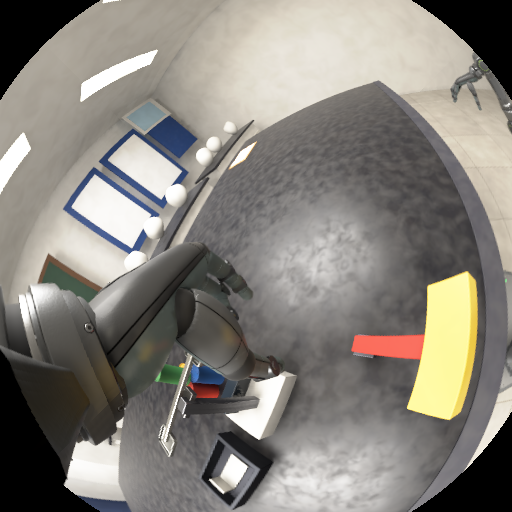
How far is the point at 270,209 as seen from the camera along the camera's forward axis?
68.8 centimetres

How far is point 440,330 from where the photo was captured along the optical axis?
0.280ft

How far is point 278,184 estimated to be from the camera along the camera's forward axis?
0.748 m

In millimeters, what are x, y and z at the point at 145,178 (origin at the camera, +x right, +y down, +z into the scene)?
(-2233, -1566, 2940)

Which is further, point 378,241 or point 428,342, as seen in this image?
point 378,241

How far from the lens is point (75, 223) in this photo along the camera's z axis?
218.2 centimetres

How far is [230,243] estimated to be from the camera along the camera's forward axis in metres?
0.760

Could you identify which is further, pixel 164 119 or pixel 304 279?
pixel 164 119

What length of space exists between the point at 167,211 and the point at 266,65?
3.771m

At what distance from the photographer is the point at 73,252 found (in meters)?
2.162

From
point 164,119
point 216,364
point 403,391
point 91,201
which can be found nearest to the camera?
point 216,364

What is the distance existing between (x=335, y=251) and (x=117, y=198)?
3670mm

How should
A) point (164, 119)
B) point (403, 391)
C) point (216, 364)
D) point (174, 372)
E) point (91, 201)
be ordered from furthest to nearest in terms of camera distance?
1. point (164, 119)
2. point (91, 201)
3. point (174, 372)
4. point (403, 391)
5. point (216, 364)

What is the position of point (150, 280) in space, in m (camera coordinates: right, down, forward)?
(-0.047, 0.011, 0.071)

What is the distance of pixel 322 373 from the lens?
0.937 ft

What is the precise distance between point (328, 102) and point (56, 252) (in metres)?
4.529

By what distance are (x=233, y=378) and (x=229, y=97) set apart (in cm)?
459.3

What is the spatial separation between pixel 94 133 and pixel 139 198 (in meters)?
1.909

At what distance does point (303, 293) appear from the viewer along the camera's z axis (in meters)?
0.415

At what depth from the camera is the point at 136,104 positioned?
261.6 cm

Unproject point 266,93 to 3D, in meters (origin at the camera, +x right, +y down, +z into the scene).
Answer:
(0.216, -3.339, 2.643)

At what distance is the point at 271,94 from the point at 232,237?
3748 millimetres

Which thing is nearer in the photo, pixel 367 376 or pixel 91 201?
pixel 367 376
